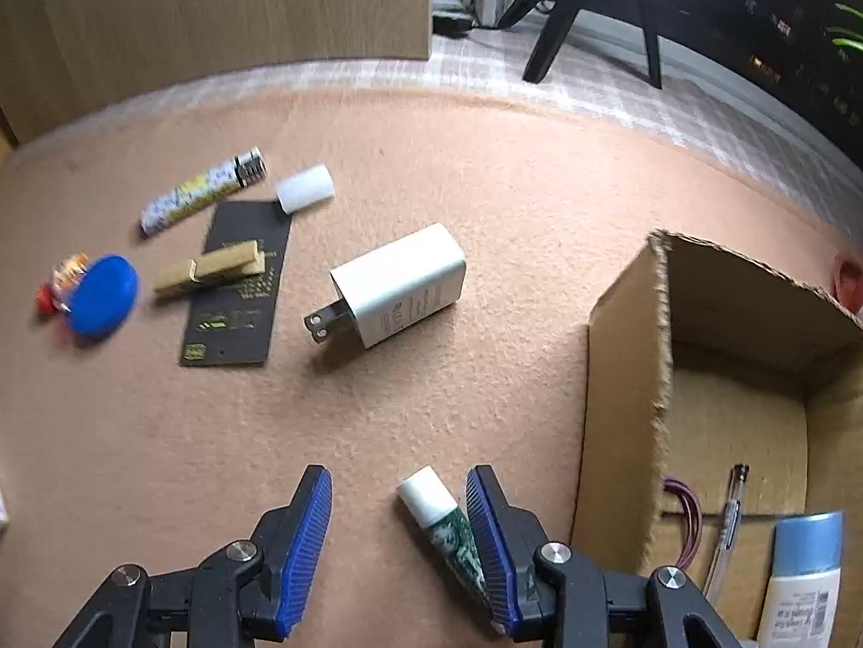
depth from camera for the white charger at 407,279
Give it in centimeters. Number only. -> 13.9
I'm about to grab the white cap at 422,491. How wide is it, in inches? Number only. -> 0.6
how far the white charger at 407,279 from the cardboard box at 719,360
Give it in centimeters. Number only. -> 15.9
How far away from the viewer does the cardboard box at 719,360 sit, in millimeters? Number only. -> 150
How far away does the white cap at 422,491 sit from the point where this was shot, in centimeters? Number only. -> 13.6
